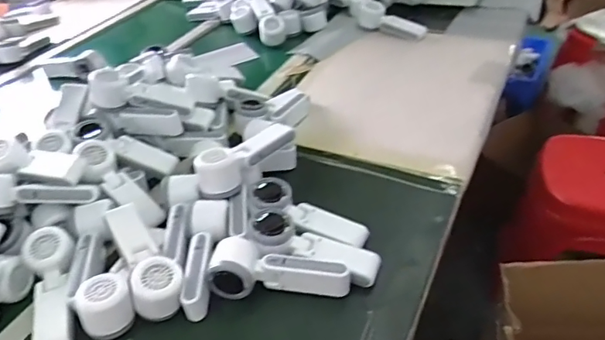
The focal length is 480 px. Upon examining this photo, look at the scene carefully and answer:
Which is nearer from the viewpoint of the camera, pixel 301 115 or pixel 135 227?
pixel 135 227

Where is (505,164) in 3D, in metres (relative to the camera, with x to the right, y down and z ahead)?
(0.654, -0.018, 1.582)

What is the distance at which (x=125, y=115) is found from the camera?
0.793 meters

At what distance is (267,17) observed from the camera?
3.775 feet

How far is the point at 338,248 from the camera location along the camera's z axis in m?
0.610

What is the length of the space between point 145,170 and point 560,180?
94.1 centimetres

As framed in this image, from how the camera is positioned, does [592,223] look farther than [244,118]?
Yes

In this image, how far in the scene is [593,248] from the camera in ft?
3.438

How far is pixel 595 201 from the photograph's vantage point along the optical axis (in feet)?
3.616

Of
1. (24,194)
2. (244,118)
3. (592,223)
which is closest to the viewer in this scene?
(24,194)

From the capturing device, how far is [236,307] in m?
0.575

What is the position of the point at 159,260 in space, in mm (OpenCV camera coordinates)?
(-167, 106, 565)

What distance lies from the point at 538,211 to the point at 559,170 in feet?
0.364

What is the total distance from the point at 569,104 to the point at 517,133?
0.193 m

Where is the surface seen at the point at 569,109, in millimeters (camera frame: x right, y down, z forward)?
(865, -196, 1598)

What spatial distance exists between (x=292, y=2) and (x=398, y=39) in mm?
281

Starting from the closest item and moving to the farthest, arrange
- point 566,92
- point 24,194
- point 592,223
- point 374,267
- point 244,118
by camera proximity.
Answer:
point 374,267
point 24,194
point 244,118
point 592,223
point 566,92

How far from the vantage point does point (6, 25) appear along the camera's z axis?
4.614ft

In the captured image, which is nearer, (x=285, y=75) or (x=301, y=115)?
(x=301, y=115)

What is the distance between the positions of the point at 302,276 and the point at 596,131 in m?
1.374

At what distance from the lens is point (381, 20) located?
1.153 meters

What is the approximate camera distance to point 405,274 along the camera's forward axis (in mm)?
597

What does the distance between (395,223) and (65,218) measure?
1.771ft
